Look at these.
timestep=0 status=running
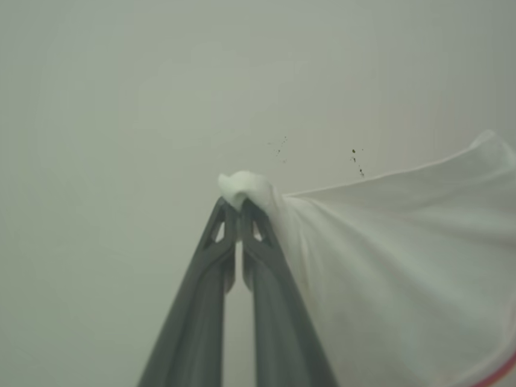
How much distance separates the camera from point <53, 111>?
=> Estimated at 38.9 cm.
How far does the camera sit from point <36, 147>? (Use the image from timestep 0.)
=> It's about 38.4 cm away.
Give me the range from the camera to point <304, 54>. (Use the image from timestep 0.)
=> Looks like 44.2 cm.
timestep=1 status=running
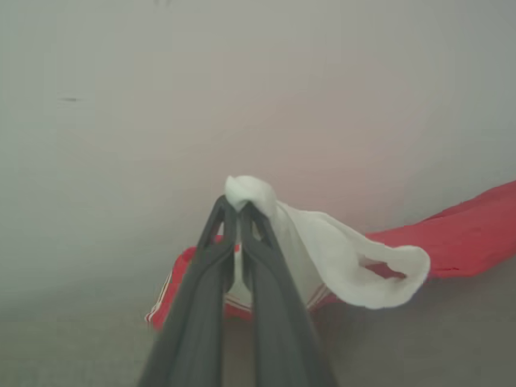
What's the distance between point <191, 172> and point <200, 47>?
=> I'd say 14.6 cm.
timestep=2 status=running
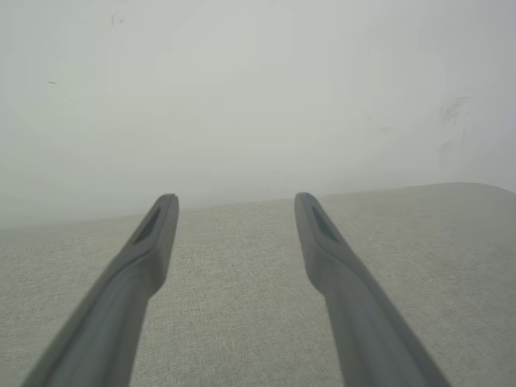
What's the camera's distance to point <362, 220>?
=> Close to 41.5 cm.
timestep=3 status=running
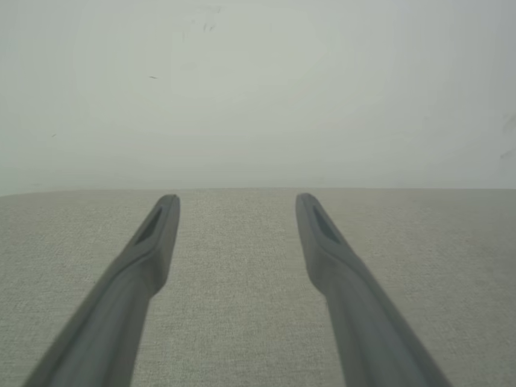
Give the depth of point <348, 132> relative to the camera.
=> 65.3 cm, roughly.
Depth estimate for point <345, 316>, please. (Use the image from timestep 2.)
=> Point <345, 316> sits about 6.5 cm away.
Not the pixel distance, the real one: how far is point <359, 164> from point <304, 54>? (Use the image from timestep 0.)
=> About 19.9 cm.
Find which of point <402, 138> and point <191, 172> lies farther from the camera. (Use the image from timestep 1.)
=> Point <402, 138>.
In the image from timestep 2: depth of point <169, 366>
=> Estimated at 21.3 cm.
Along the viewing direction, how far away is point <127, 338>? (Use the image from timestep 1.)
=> 24.3 cm or so.
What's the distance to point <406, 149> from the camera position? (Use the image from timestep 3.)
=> Close to 69.5 cm.
